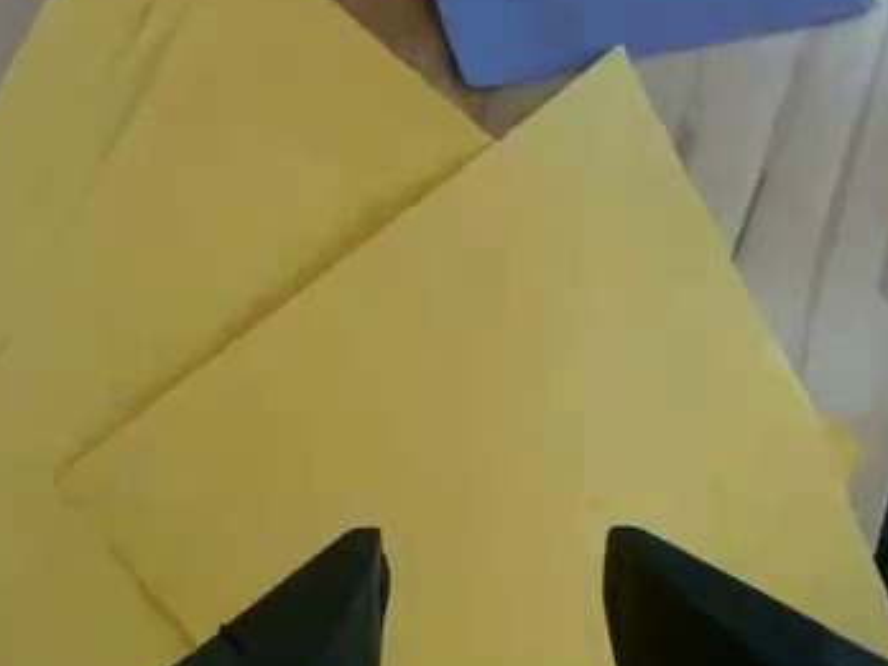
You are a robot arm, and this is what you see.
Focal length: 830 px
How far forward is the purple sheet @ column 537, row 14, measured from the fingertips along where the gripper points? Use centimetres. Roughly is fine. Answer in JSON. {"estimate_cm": 19}
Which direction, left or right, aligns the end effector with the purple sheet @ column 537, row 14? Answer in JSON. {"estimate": "right"}
